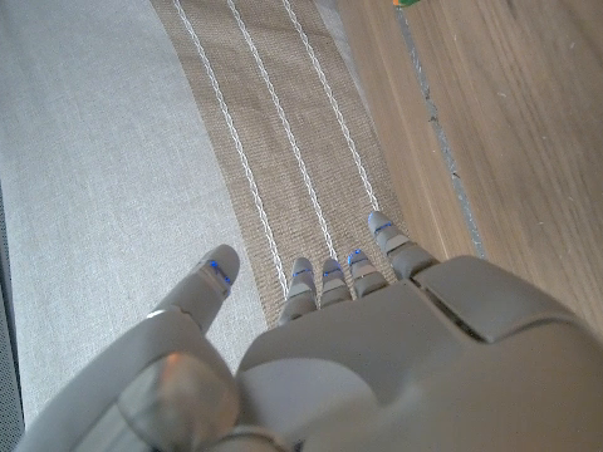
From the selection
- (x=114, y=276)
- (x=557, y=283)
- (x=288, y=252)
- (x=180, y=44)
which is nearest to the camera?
(x=557, y=283)

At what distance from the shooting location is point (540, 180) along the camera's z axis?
160 mm

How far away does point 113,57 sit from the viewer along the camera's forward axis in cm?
68.0

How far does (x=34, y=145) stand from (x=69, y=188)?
13.4 cm

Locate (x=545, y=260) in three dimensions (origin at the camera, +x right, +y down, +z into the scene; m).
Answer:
(0.162, 0.021, 0.172)

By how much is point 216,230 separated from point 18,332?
1.437 ft

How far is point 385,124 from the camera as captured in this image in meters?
0.473

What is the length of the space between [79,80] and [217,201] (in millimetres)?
430

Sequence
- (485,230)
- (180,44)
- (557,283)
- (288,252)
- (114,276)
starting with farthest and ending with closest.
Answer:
(180,44)
(114,276)
(288,252)
(485,230)
(557,283)

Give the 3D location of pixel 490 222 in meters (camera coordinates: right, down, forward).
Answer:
(0.162, -0.002, 0.227)

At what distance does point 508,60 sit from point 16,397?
5.757ft

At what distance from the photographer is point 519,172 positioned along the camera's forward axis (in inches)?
6.94

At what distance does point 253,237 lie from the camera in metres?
0.556

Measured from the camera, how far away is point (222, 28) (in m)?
0.636

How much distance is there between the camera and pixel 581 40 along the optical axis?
0.117 metres

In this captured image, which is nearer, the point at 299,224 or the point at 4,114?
the point at 299,224

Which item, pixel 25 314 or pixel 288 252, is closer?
pixel 288 252

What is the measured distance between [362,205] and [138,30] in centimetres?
62.5

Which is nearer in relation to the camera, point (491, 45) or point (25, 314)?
point (491, 45)

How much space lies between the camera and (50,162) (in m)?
0.660

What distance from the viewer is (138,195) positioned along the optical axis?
24.16 inches

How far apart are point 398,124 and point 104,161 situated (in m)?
0.607

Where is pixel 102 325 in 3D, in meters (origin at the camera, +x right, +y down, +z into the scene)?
(-0.386, 0.181, 0.582)
